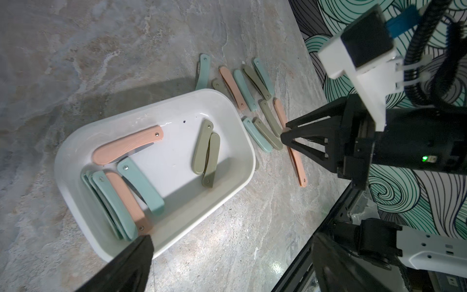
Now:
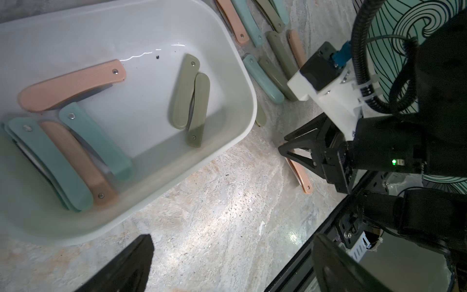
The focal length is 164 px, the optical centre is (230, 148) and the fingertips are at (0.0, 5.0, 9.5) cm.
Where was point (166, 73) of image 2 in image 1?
[190, 133]
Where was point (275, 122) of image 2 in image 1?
[265, 166]
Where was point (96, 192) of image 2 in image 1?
[139, 225]
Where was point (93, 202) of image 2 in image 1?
[137, 233]
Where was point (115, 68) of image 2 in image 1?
[157, 131]
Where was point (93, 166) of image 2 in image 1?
[137, 205]
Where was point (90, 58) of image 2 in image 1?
[141, 125]
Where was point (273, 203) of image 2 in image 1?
[264, 231]
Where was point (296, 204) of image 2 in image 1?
[281, 232]
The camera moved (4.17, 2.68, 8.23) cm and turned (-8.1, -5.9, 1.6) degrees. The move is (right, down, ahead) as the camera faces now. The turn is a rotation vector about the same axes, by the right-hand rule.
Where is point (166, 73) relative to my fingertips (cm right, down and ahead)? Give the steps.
Same point in image 1: (190, 133)
Lens distortion: small
Corrected for the turn = (190, 133) rotated by (8.1, 5.9, -1.6) degrees = (206, 111)
Shift in x = 206 - 166 = 40 px
Pixels from centre = 206 - 230 = -24 px
Depth = (focal length × move right - pixels from centre × move ahead) / shift = (164 × 4.17 - (-24) × 8.23) / 40 = (683.88 - (-197.52)) / 40 = 881.4 / 40 = 22.0 cm
Right of the camera ≈ -8.6 cm
Down from the camera ≈ -9.5 cm
Offset = (right, down, depth) - fingertips = (-8.6, -9.5, 22.0) - (0.0, 5.0, 9.5) = (-8.6, -14.5, 12.5) cm
Between the fingers? no
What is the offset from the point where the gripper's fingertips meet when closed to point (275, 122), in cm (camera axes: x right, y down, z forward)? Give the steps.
Same point in image 1: (265, 166)
Lens distortion: small, but non-square pixels can throw off triangulation
Estimated depth ≈ 29.5 cm
Right of the camera ≈ 8.2 cm
Down from the camera ≈ -4.5 cm
Offset = (right, down, depth) - fingertips = (8.2, -4.5, 29.5) - (0.0, 5.0, 9.5) = (8.2, -9.5, 20.0) cm
Between the fingers? no
